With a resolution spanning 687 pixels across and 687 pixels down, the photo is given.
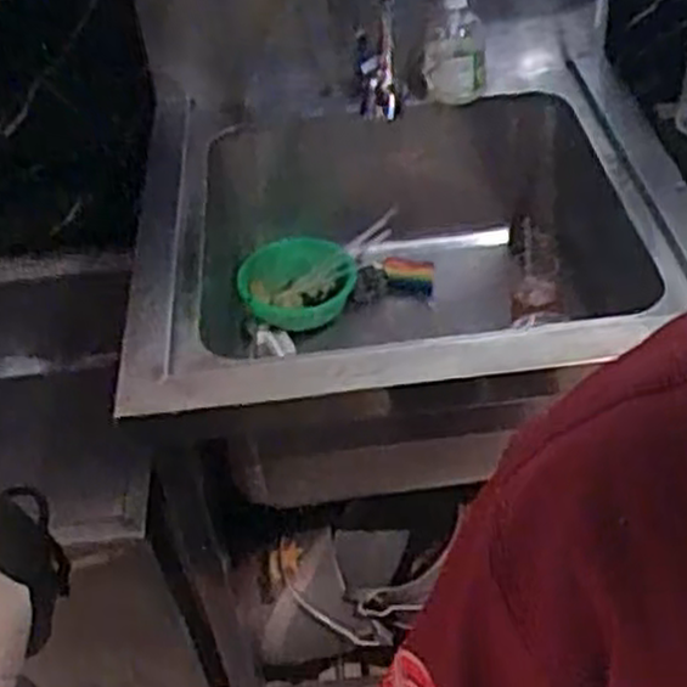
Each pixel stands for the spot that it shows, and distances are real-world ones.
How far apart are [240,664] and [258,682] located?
0.152ft

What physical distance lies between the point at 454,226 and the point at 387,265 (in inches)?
4.85

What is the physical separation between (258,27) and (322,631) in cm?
83.0

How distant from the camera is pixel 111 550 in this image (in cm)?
121.0

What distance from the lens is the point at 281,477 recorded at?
1098 mm

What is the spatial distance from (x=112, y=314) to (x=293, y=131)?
1.388 ft

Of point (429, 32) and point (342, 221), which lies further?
point (342, 221)

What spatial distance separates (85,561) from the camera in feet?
4.006

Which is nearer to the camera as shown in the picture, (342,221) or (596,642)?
(596,642)

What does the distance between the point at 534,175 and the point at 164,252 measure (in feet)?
1.906

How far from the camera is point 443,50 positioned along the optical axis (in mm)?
1297

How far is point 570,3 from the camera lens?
1.336 m

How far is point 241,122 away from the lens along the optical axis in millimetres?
1373

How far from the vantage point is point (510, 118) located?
1.315 metres

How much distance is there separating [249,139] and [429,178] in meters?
0.270

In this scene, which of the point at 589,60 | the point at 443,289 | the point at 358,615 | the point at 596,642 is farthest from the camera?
the point at 443,289

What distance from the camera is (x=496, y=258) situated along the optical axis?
57.18 inches

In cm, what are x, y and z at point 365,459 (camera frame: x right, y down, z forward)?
(2.5, 13.2, 107.4)

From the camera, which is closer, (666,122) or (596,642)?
(596,642)

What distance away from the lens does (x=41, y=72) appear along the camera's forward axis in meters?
1.416

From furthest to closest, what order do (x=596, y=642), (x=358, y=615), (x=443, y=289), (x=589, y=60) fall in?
(x=443, y=289), (x=589, y=60), (x=358, y=615), (x=596, y=642)

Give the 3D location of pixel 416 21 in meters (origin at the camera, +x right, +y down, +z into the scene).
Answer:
(0.099, -0.434, 1.295)

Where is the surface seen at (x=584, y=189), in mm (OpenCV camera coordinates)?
(342, -219, 1349)
